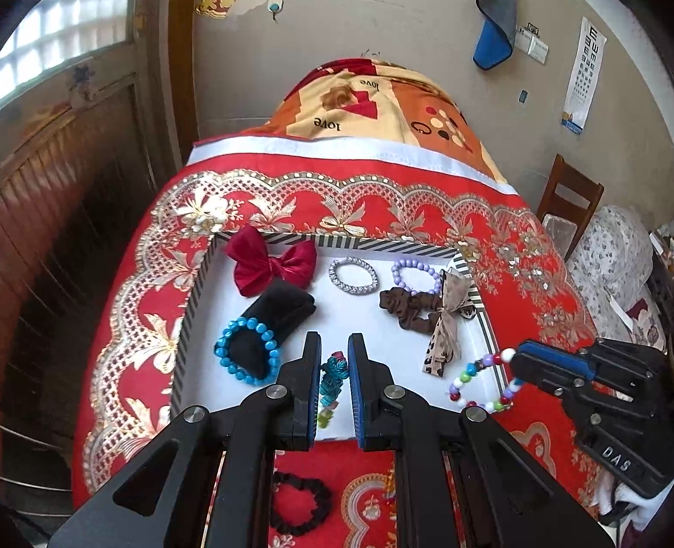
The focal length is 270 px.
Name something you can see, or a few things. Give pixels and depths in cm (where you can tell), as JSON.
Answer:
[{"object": "multicoloured bead bracelet", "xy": [479, 381]}, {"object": "purple bead bracelet", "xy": [416, 277]}, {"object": "black scrunchie", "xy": [299, 502], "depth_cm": 16.8}, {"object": "wooden chair", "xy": [570, 203]}, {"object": "red bow", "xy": [271, 266], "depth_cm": 29.7}, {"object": "leopard ribbon", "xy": [444, 337], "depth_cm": 26.5}]

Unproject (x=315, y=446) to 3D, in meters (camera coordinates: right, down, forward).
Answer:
(-0.019, 0.156, 0.205)

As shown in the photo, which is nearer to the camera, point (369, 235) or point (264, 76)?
point (369, 235)

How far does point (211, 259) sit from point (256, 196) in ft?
0.465

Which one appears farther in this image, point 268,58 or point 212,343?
point 268,58

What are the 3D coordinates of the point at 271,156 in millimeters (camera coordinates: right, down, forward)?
(-109, -199, 411)

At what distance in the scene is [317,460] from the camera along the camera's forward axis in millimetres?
197

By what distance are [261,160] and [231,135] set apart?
0.093 meters

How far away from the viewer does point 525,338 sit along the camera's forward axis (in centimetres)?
31.4

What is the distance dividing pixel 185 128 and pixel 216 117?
0.099 m

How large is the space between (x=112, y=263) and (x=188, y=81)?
0.519 m

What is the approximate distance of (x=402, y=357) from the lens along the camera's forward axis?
0.895ft

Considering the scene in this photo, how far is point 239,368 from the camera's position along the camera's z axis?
222 millimetres

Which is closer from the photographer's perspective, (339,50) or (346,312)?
(346,312)

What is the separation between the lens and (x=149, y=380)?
21.0cm

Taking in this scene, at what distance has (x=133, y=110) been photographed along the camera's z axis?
0.363m

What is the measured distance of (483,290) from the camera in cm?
35.8

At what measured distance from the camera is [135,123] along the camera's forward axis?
386mm
